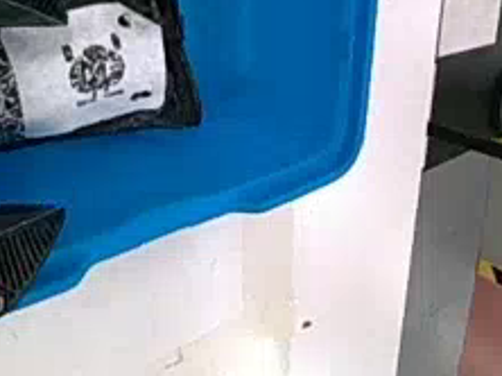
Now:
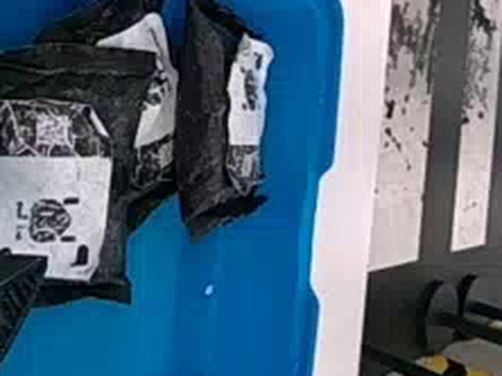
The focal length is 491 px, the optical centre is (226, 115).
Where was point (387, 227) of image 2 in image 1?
[462, 6]
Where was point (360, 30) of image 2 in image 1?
out of view
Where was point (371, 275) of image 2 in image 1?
[442, 60]
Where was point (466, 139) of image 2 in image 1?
out of view
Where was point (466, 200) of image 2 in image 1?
out of view
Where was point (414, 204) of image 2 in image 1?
out of view
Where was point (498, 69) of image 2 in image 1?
out of view
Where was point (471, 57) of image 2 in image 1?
out of view
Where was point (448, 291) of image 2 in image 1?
out of view
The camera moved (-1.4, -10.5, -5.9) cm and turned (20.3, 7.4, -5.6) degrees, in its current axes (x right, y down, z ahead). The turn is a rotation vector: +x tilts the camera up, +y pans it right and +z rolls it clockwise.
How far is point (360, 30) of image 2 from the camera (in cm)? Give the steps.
Same point in image 1: out of view, so can't triangulate
Estimated depth ≈ 46.3 cm
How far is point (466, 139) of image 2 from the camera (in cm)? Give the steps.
Same point in image 1: out of view, so can't triangulate
Estimated depth ≈ 238.9 cm
